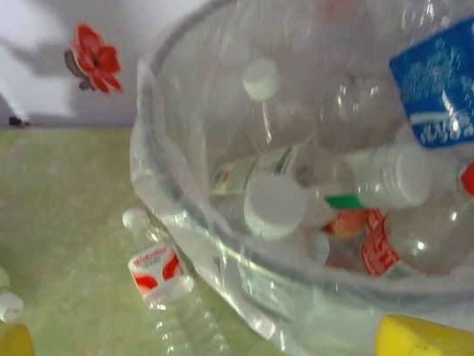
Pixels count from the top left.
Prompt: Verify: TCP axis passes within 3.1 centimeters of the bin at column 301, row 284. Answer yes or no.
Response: no

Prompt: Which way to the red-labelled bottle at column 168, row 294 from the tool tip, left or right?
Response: left

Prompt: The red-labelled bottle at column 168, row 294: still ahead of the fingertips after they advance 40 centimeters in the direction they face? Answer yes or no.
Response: no

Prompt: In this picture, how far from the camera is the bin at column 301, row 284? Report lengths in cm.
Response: approximately 14.6 centimeters

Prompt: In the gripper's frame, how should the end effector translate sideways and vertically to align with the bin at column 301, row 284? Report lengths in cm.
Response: 4.2 centimeters right, 2.1 centimeters down

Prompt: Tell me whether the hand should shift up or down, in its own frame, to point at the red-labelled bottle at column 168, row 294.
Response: down

